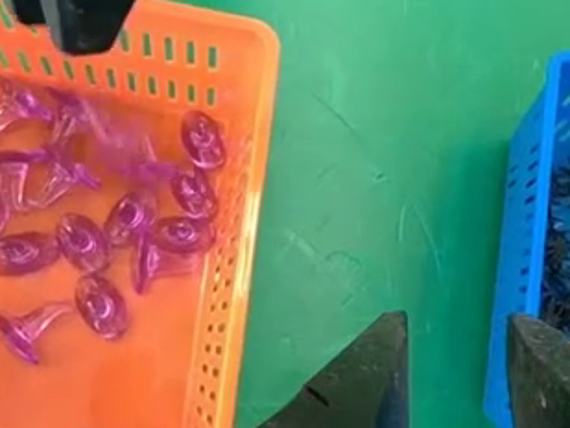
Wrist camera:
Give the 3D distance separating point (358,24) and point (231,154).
About 85 millimetres
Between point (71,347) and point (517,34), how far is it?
About 234 millimetres
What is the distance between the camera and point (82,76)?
About 235 millimetres
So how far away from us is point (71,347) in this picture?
About 227 millimetres
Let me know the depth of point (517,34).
About 275 millimetres
